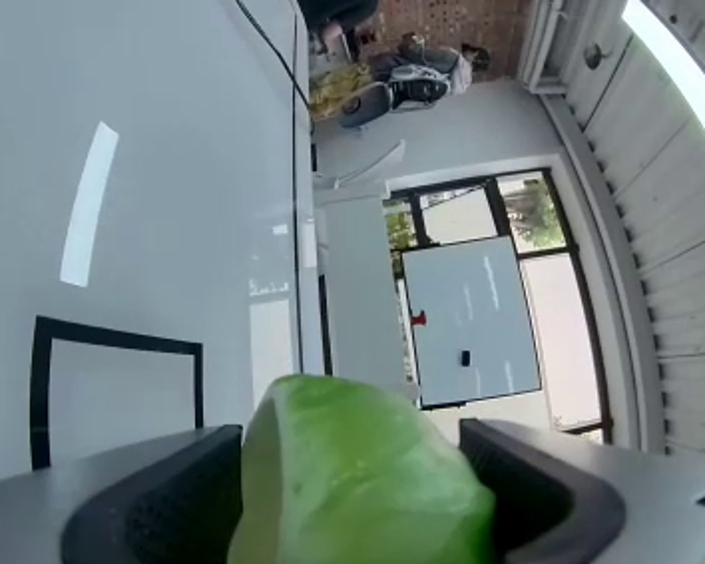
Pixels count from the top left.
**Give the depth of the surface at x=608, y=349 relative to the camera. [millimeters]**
2205

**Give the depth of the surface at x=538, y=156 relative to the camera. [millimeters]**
2614

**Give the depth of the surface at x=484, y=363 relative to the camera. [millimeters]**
2028

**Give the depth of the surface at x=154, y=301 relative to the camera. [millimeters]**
98

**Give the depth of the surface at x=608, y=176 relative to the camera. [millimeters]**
2213

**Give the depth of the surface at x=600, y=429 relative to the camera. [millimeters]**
2156

